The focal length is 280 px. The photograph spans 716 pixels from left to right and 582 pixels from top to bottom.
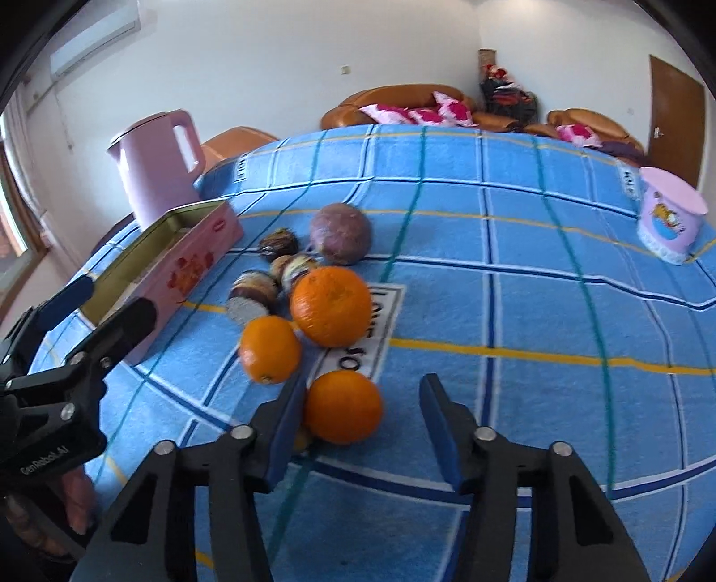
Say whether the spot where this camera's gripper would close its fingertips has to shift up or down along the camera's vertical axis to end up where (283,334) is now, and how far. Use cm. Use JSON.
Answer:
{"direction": "up", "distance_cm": 2.3}

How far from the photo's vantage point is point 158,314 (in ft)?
0.645

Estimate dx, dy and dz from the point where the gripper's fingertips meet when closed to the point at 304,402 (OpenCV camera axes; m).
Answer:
(-0.025, 0.003, -0.019)

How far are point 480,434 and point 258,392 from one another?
121 millimetres

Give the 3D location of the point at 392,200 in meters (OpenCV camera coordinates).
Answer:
(0.034, -0.119, 0.286)

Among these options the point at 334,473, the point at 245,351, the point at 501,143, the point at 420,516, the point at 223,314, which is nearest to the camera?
the point at 420,516

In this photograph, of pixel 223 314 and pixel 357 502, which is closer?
pixel 357 502

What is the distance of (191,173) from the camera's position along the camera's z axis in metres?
0.426

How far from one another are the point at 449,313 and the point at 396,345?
4.1 centimetres

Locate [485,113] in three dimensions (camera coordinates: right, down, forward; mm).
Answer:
(1509, -2369, 2455)

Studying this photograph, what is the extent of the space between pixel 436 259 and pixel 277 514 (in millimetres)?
196

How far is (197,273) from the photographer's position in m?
0.234

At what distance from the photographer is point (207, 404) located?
0.142 meters

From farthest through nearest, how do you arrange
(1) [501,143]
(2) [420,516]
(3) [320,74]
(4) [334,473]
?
(3) [320,74] → (1) [501,143] → (4) [334,473] → (2) [420,516]

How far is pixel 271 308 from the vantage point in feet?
0.573

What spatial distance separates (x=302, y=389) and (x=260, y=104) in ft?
8.093

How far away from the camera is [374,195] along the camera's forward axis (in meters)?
0.300

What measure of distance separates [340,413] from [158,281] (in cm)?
20.3

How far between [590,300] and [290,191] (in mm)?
377

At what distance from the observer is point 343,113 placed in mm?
1923

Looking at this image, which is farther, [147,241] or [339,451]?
[147,241]

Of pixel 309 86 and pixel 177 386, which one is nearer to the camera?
pixel 177 386

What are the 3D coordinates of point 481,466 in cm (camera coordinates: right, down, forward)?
(3.4, 4.4, 6.3)

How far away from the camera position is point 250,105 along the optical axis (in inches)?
64.93

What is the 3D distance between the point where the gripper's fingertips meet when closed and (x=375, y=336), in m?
0.040

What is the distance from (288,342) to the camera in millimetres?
142

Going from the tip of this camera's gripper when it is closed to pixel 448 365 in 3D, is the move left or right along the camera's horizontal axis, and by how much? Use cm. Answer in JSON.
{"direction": "right", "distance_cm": 4.6}
